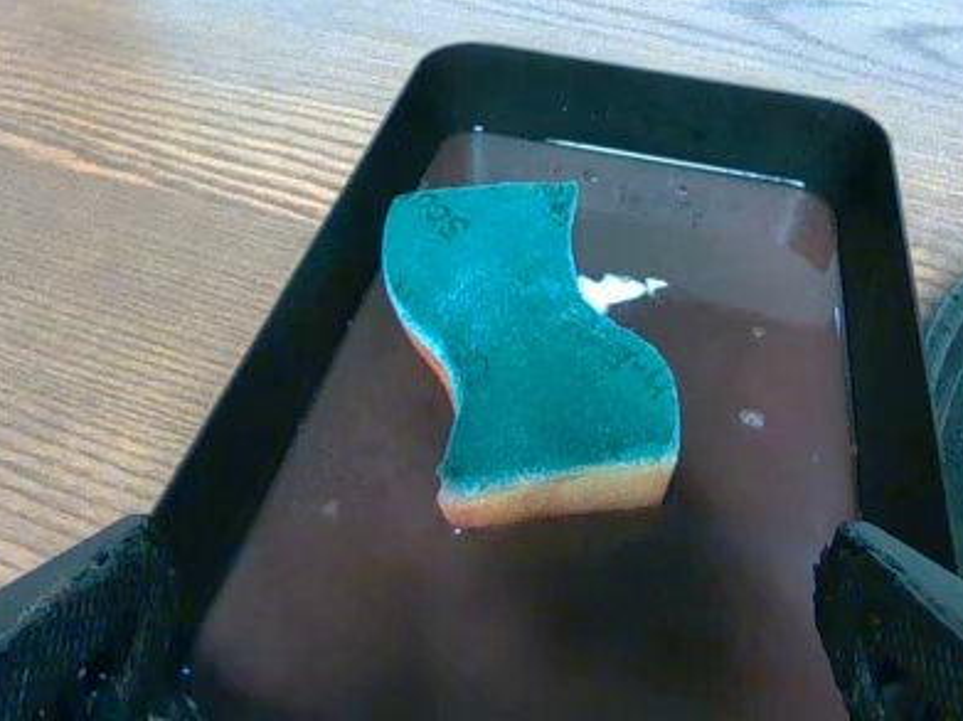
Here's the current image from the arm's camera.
right shift needed to reach the sponge @ (528,358)? Write 1 for yes and 0 for no. -> 1
What forward distance along the gripper's axis separates the fingertips from the sponge @ (528,358), in millimeters? -> 134 millimeters
